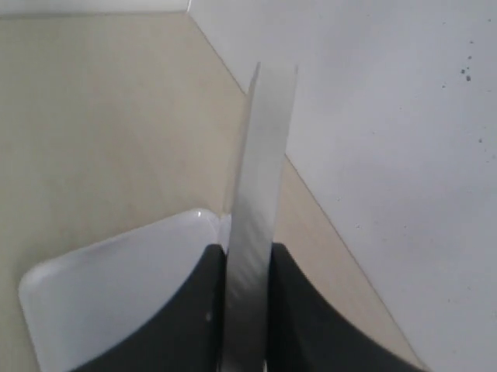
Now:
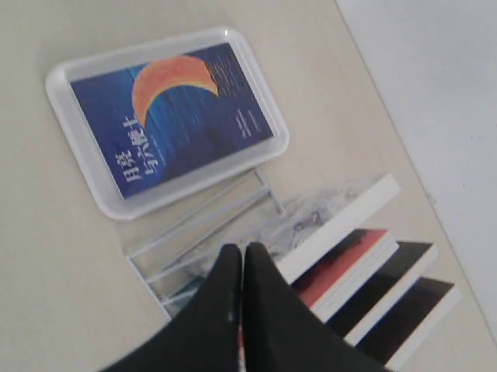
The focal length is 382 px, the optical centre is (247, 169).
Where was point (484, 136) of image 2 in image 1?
[461, 298]
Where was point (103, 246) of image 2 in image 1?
out of view
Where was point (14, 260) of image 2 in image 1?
out of view
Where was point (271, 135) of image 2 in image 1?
hidden
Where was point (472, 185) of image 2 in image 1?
[464, 349]
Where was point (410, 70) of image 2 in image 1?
[376, 235]
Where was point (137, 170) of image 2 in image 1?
out of view
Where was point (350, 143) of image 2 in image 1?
hidden
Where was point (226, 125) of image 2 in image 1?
hidden
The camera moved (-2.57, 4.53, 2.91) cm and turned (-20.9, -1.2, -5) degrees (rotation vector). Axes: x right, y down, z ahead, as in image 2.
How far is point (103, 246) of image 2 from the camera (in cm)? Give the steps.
Match in image 1: out of view, so can't triangulate
Estimated depth ≈ 41.0 cm
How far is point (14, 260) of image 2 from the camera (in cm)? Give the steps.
Match in image 1: out of view, so can't triangulate
Estimated depth ≈ 37.6 cm
